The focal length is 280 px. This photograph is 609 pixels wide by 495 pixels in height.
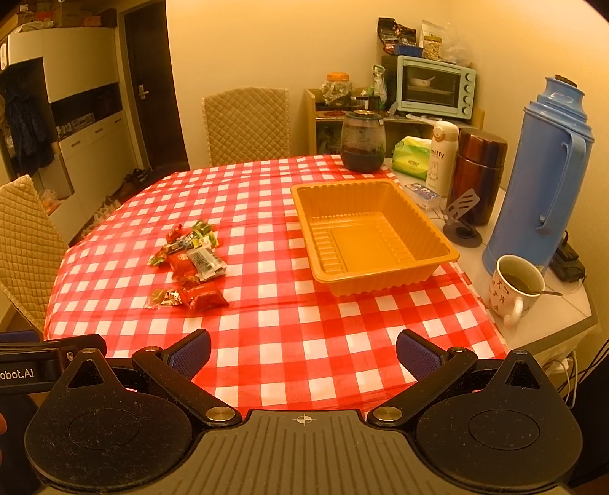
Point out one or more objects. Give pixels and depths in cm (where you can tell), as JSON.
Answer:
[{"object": "pale blue toaster oven", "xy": [434, 88], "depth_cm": 111.9}, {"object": "spoon", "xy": [547, 292]}]

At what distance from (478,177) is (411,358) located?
521mm

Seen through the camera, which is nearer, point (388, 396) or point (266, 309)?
point (388, 396)

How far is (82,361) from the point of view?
0.065 meters

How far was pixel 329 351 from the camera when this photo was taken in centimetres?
33.5

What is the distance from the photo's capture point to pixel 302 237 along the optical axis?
0.519 m

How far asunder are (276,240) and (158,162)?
3246 millimetres

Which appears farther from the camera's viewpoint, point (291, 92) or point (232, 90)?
point (291, 92)

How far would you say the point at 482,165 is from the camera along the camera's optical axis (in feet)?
1.511

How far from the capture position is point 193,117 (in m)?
1.394

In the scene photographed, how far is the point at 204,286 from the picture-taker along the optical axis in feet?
1.280

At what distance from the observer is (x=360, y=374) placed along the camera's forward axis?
30.8 centimetres

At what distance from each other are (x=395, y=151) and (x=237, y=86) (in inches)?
42.04

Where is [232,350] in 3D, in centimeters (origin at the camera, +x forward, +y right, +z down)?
(34.0, -8.9, 10.9)

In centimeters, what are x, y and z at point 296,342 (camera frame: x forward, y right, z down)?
(34.6, -0.9, 9.9)

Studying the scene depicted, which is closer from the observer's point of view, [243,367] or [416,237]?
[243,367]

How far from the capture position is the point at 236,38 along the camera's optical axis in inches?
44.69

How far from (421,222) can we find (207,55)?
1.473 metres
